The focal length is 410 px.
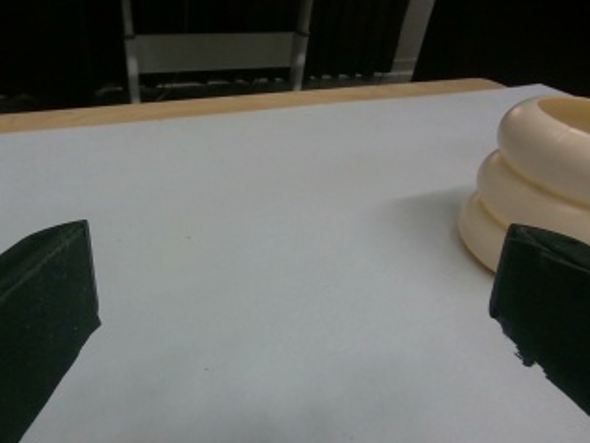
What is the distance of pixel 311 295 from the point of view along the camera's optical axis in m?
0.24

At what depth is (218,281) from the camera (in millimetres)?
239

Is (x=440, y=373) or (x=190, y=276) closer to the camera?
(x=440, y=373)

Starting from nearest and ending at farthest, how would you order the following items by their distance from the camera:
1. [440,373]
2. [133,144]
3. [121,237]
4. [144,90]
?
1. [440,373]
2. [121,237]
3. [133,144]
4. [144,90]

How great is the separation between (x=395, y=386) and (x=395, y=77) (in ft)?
9.11

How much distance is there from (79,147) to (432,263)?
1.002 ft

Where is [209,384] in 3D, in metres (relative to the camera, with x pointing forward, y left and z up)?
(0.186, 0.040, -0.077)

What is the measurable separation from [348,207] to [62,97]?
5.599 feet

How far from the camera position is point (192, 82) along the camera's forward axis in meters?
2.17

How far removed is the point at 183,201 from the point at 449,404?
21.3cm

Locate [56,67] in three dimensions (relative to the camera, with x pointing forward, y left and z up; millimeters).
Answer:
(1529, 956, 618)

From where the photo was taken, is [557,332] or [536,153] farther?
[536,153]

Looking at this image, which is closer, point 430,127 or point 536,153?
point 536,153

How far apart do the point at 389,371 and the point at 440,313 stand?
0.06 meters

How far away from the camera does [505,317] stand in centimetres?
8.9

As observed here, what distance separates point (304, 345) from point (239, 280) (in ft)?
0.19

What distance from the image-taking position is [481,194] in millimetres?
273

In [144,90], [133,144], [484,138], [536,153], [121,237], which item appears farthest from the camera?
[144,90]

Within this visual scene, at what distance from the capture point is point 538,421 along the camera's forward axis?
0.20m

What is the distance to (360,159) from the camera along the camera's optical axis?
39.1cm

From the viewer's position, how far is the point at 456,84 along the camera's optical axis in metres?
0.69

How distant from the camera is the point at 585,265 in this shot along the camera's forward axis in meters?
0.07

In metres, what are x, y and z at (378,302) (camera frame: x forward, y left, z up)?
(0.244, -0.049, -0.048)
